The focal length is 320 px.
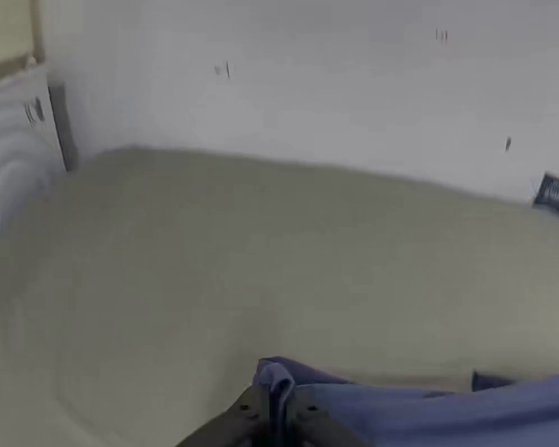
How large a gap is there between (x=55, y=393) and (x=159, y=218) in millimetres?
430

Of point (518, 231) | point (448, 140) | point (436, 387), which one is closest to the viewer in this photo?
point (436, 387)

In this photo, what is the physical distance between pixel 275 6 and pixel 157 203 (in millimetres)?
647

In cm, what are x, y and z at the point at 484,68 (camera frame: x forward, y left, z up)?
(80.1, -63.8, 50.7)

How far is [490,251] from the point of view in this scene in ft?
2.18

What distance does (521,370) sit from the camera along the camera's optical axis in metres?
0.38

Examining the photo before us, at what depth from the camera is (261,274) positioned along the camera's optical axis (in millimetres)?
543

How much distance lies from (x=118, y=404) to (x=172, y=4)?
1031mm

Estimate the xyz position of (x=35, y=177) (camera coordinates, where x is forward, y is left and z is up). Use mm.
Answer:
(840, 796, 172)

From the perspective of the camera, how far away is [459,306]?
0.50 metres

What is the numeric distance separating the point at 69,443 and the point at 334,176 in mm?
890

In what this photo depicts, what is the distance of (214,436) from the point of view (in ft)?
0.24

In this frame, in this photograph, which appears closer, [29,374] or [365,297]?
[29,374]

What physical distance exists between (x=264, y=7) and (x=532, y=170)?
3.550ft

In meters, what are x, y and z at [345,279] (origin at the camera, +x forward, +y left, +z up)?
(0.547, -0.117, -0.097)

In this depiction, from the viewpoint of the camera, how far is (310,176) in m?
0.92

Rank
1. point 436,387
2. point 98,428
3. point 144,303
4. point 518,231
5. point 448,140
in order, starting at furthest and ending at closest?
1. point 448,140
2. point 518,231
3. point 144,303
4. point 436,387
5. point 98,428

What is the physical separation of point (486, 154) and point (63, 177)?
139.3 centimetres

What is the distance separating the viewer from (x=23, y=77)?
2.330 ft

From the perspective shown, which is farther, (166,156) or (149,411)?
(166,156)

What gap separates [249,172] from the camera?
0.91 meters

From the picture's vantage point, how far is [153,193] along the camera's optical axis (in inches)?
30.25

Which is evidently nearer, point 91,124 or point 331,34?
point 331,34
